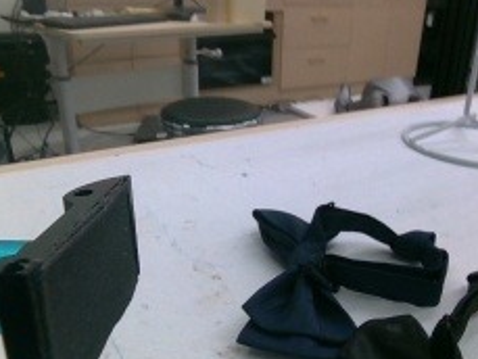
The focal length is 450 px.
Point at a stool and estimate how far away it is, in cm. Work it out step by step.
Pixel: (205, 113)
Endpoints: (161, 120), (259, 107)
Span in the image = √((259 − 161)² + (120 − 107)²) = 99 px
Real span ≈ 30.2 cm
Depth = focal length × real span ÷ span in the image = 450 × 30.2 ÷ 99 = 137.3 cm
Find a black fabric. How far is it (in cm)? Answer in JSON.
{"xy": [301, 326], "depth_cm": 19.2}
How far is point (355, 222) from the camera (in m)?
0.266
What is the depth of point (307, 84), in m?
3.158
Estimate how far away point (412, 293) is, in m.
0.223
